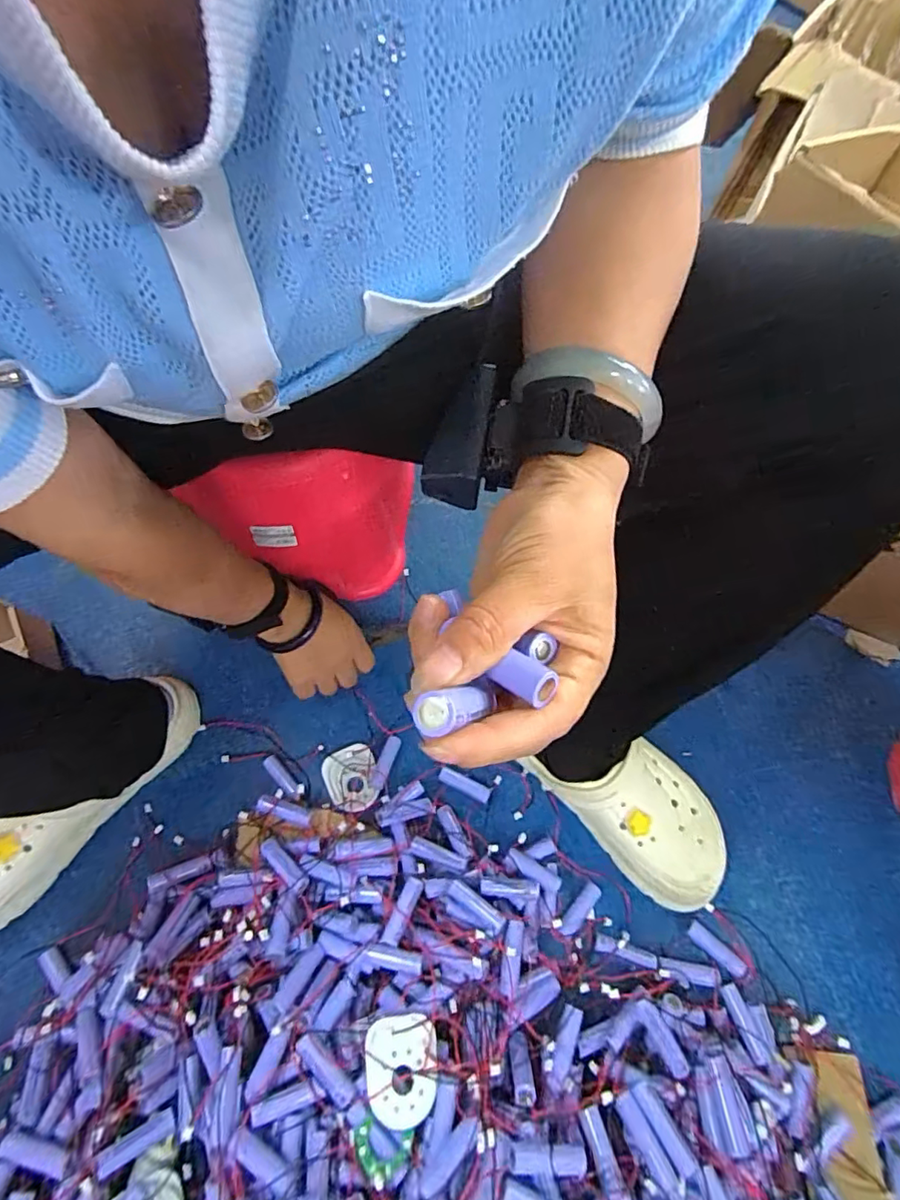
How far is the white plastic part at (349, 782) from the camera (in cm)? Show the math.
Edges: (349, 744), (349, 813)
Real span ≈ 6.5 cm
Apparent span = 813 − 744 = 69 px
Focal length ≈ 560 px
Distance = focal length × real span ÷ apparent span = 560 × 6.5 ÷ 69 = 52.8 cm
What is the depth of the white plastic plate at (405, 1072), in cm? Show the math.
Edges: (399, 1014), (402, 1132)
Real span ≈ 8.1 cm
Apparent span = √((402 − 399)² + (1132 − 1014)²) = 118 px
Distance = focal length × real span ÷ apparent span = 560 × 8.1 ÷ 118 = 38.4 cm
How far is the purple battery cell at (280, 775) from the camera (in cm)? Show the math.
Edges: (265, 758), (300, 797)
Real span ≈ 5.0 cm
Apparent span = √((300 − 265)² + (797 − 758)²) = 52 px
Distance = focal length × real span ÷ apparent span = 560 × 5.0 ÷ 52 = 53.8 cm
